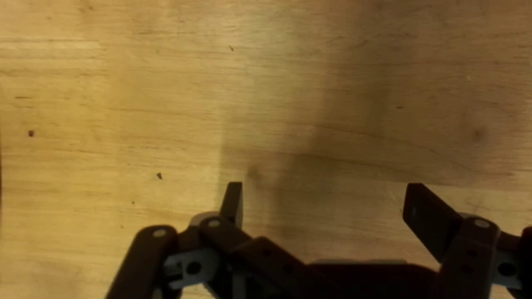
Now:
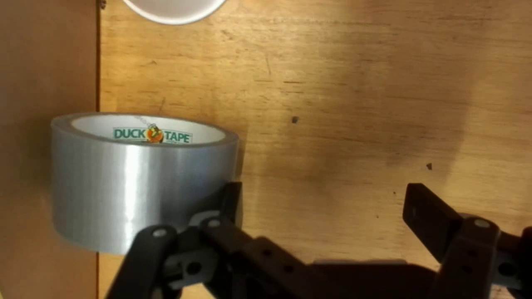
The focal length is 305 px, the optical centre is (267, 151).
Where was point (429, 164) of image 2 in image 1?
[158, 174]
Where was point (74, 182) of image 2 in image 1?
out of view
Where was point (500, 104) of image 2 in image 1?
[211, 114]
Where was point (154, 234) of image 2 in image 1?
on the gripper
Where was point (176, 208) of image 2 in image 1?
out of view
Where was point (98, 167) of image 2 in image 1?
out of view
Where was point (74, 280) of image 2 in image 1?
out of view
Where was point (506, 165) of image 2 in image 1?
[228, 173]
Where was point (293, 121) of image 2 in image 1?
[30, 135]
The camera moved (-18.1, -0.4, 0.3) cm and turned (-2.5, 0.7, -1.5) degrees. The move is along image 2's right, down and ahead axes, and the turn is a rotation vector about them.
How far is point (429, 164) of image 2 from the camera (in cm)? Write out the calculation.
In image 1: (158, 174)
Lens distortion: small
With the camera's turn undone = (158, 174) rotated by (2.5, -0.7, 1.5) degrees = (154, 158)
Parallax in x = 154 - 429 = -275 px
Pixels from centre = 154 - 267 = -113 px
Depth = (focal length * move right - pixels from centre * move ahead) / parallax = (305 * (-18.1) - (-113) * 0.3) / (-275) = (-5520.5 - (-33.9)) / (-275) = -5486.6 / (-275) = 20.0 cm
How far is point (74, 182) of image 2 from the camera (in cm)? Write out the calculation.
In image 1: out of view, so can't triangulate
Estimated depth: about 13.2 cm
